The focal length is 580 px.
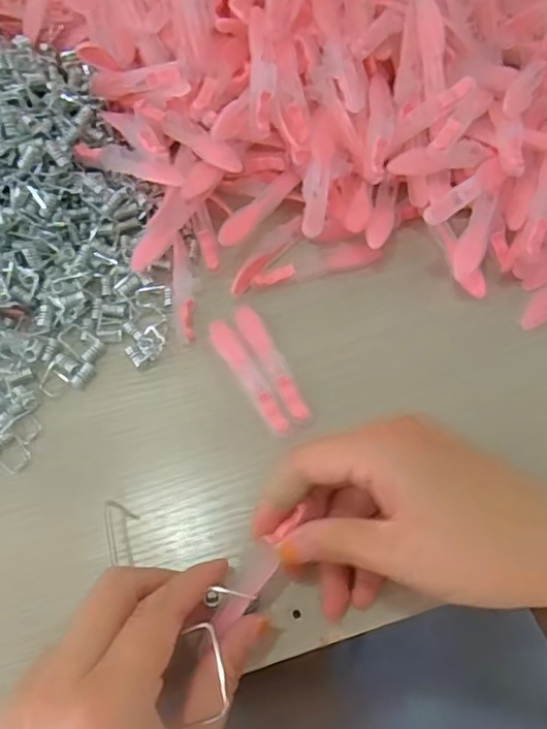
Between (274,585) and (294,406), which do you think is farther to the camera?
(294,406)

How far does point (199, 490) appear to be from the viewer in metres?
0.288

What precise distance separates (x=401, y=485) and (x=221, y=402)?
0.390 ft

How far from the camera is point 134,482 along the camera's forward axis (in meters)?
0.289

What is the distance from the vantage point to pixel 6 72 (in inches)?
13.78

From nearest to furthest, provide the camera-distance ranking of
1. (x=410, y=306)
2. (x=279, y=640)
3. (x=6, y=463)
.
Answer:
(x=279, y=640)
(x=6, y=463)
(x=410, y=306)

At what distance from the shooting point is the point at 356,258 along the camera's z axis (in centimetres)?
34.8

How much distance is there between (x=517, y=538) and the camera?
0.692 feet

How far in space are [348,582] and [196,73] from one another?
11.45 inches

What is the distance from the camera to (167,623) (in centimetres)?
21.7

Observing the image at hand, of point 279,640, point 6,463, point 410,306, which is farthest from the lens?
point 410,306

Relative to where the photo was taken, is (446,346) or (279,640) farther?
(446,346)

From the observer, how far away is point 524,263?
12.78 inches

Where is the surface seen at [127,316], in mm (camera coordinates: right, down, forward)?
(-82, -27, 328)

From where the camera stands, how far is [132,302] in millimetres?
333

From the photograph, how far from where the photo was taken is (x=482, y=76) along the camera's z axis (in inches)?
14.49

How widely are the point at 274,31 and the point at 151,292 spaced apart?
0.540 feet

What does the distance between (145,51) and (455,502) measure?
0.314 m

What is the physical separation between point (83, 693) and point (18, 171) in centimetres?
27.2

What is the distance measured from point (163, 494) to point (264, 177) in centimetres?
20.2

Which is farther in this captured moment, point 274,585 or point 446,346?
point 446,346

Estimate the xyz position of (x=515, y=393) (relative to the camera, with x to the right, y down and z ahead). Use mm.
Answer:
(127, 15, 306)

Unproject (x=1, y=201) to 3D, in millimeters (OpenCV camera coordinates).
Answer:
(-156, -93, 333)
